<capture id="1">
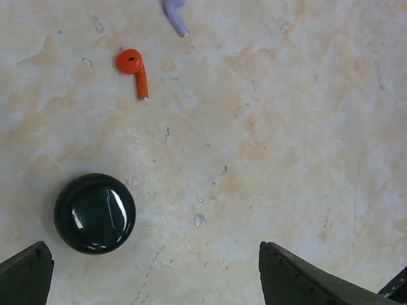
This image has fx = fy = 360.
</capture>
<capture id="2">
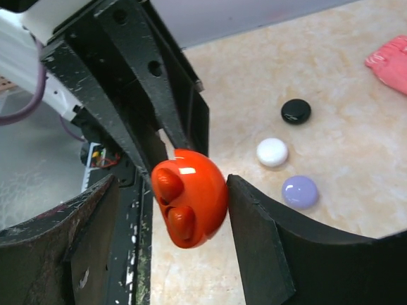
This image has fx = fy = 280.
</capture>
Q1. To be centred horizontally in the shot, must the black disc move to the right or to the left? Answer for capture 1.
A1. Right

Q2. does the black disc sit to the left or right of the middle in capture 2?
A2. Right

